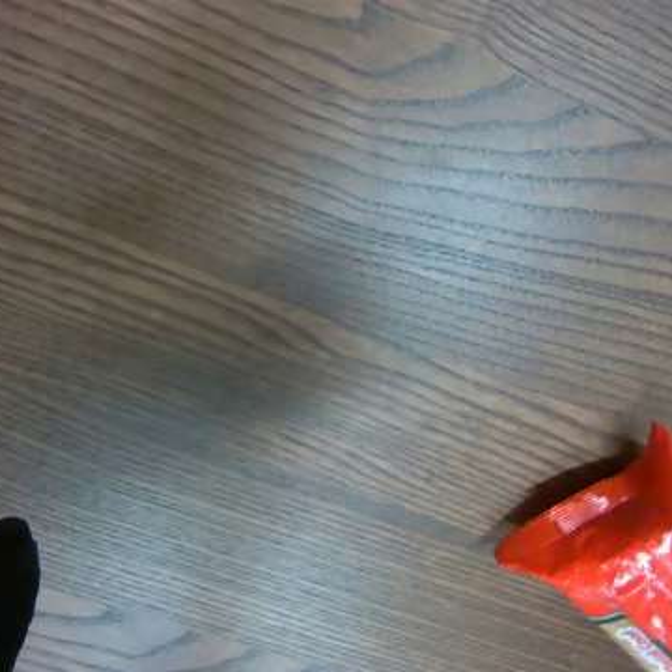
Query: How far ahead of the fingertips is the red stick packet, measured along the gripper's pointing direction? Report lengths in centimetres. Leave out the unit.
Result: 13.1
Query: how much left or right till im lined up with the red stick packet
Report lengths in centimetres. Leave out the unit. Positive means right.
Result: 11.3
